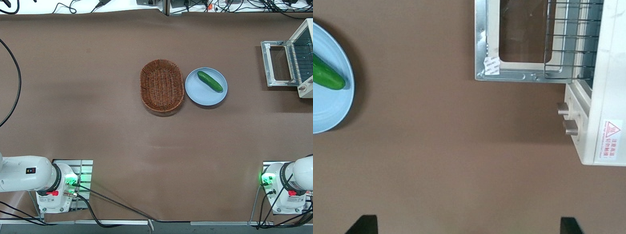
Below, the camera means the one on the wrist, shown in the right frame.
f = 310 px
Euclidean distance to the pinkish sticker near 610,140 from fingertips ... 10 in
